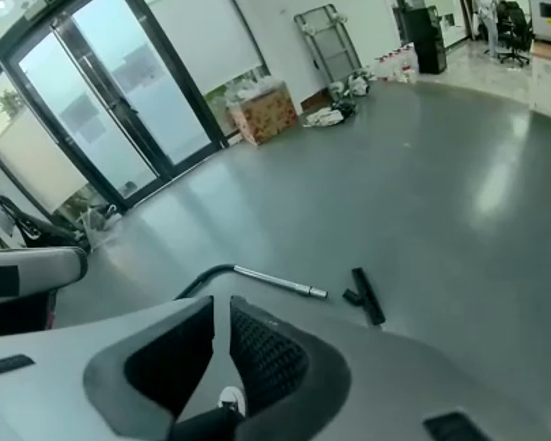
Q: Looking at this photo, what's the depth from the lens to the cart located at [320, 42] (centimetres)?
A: ~190.2 centimetres
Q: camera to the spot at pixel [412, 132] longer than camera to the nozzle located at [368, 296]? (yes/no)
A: yes
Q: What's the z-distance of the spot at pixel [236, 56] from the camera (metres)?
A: ~1.907 metres
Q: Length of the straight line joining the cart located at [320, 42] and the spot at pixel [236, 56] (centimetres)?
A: ~98.5 centimetres
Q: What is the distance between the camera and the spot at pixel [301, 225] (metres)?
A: ~1.193 metres
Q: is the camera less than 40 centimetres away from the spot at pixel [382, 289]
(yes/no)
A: no
